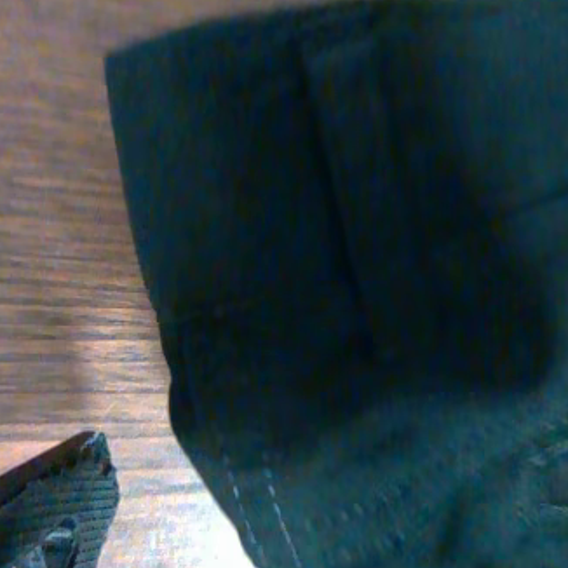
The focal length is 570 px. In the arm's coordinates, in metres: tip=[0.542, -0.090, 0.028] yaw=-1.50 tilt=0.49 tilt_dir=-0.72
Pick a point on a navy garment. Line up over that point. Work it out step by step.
Navy garment: pixel (530, 215)
Where the gripper would land: (319, 406)
Error right in the picture ≈ 0.055 m
Error up in the picture ≈ 0.040 m
Picture right, in the arm's axes = (cos(yaw), sin(yaw)) = (cos(-1.50), sin(-1.50)) = (0.071, -0.997)
Picture up, in the arm's axes = (-sin(yaw), cos(yaw)) = (0.997, 0.071)
Move = error right · picture right + error up · picture up = 0.055 · (0.071, -0.997) + 0.040 · (0.997, 0.071) = (0.044, -0.052) m
New position = tip + move = (0.542, -0.090) + (0.044, -0.052) = (0.586, -0.142) m
Distance to move = √(0.044² + (-0.052)²) = 0.068 m
Lined up to begin with (within 0.02 m)? 0.068 ≥ 0.02, so no
